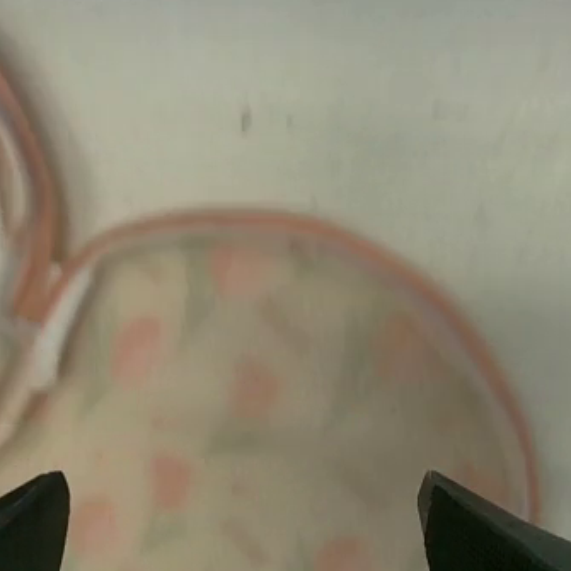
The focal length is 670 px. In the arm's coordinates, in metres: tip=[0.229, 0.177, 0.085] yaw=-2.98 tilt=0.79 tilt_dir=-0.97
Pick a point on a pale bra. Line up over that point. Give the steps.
Pale bra: at (244, 384)
Going straight down, the gripper lands at: (336, 403)
Offset right in the image ~ -0.033 m
Offset up in the image ~ 0.004 m
Image right, in the arm's axes = (cos(yaw), sin(yaw)) = (cos(-2.98), sin(-2.98)) = (-0.987, -0.161)
Image up, in the arm's axes = (-sin(yaw), cos(yaw)) = (0.161, -0.987)
Move = offset right * image right + offset up * image up = -0.033 * (-0.987, -0.161) + 0.004 * (0.161, -0.987) = (0.033, 0.001) m
New position = tip + move = (0.229, 0.177) + (0.033, 0.001) = (0.262, 0.178) m
Distance to move = sqrt(0.033**2 + 0.001**2) = 0.033 m
Lined up to begin with (within 0.02 m)? 0.033 >= 0.02, so no
